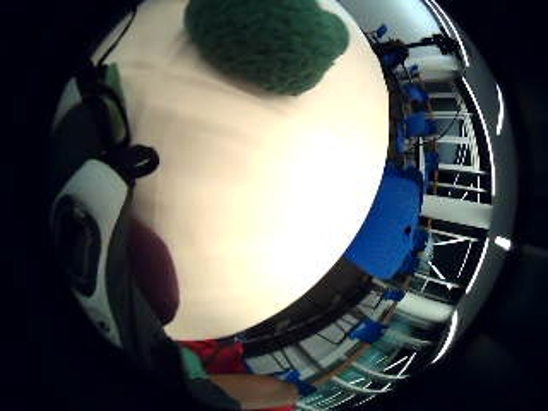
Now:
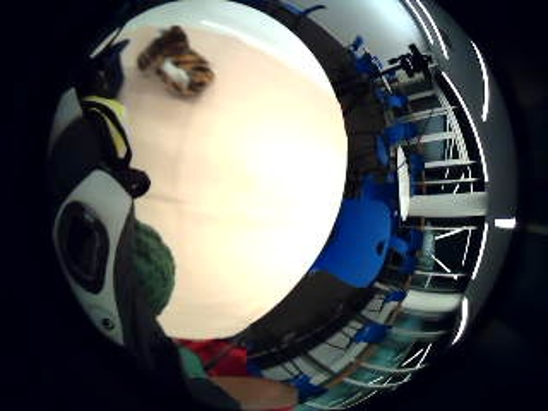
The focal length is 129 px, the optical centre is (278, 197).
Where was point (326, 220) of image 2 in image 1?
[372, 176]
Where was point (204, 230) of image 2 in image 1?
[198, 125]
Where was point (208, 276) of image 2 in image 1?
[188, 230]
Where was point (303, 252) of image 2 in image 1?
[348, 214]
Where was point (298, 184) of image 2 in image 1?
[349, 112]
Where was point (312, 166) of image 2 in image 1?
[361, 102]
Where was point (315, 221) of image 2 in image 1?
[363, 173]
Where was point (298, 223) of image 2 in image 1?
[347, 166]
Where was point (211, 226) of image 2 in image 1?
[213, 121]
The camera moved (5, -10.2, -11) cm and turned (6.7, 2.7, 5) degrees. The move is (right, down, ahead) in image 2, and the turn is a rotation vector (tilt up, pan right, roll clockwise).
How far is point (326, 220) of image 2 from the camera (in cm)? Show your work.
Same point in image 1: (372, 176)
Lens distortion: too large to triangulate
Depth by eye ≈ 36.9 cm
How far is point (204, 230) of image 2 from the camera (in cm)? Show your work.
Same point in image 1: (198, 125)
Lens distortion: too large to triangulate
Depth by eye ≈ 20.2 cm
